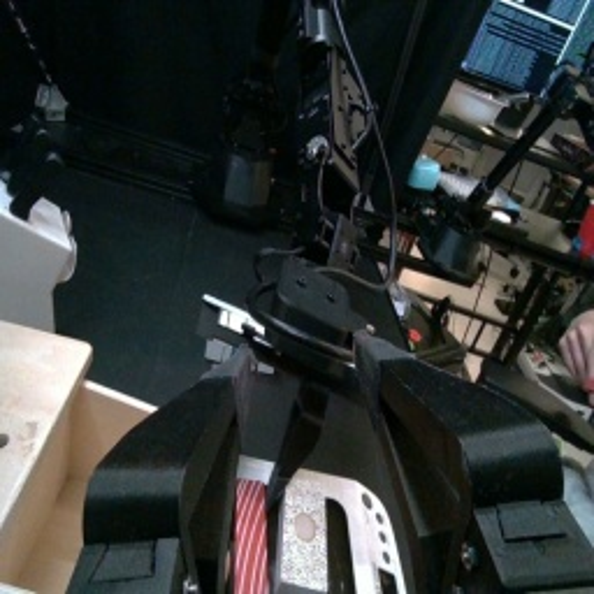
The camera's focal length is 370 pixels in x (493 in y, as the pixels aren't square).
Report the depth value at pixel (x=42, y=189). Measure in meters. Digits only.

0.29

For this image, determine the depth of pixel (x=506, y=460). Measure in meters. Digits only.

0.07

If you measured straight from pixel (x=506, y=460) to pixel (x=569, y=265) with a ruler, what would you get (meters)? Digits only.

1.16

